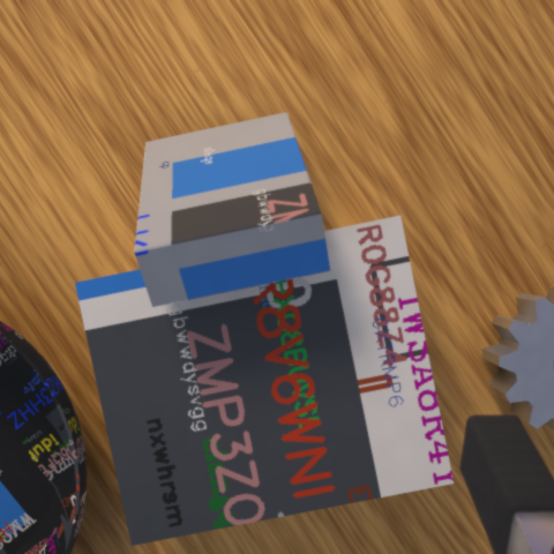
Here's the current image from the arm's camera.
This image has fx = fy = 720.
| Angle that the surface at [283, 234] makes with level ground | 32° |
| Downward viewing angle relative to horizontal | 88° |
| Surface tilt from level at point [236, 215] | 58° |
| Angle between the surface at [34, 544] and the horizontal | 39° |
